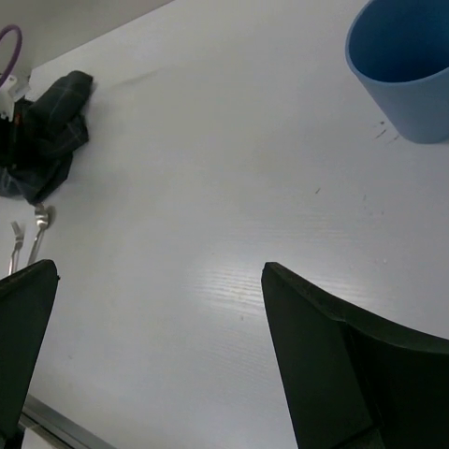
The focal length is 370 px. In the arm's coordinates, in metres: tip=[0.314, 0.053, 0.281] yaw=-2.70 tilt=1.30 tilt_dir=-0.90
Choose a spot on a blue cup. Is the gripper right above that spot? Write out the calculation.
Blue cup: pixel (403, 42)
Where the gripper would land: (342, 318)
Error right in the image ~ 0.099 m
Error up in the image ~ 0.210 m
Image right, in the arm's axes = (cos(yaw), sin(yaw)) = (cos(-2.70), sin(-2.70)) = (-0.904, -0.427)
Image up, in the arm's axes = (-sin(yaw), cos(yaw)) = (0.427, -0.904)
Move = error right * image right + error up * image up = 0.099 * (-0.904, -0.427) + 0.210 * (0.427, -0.904) = (0.000, -0.232) m
New position = tip + move = (0.314, 0.053) + (0.000, -0.232) = (0.314, -0.179) m
Length of the move = sqrt(0.000**2 + (-0.232)**2) = 0.232 m
Lined up (within 0.02 m)? 0.232 >= 0.02, so no
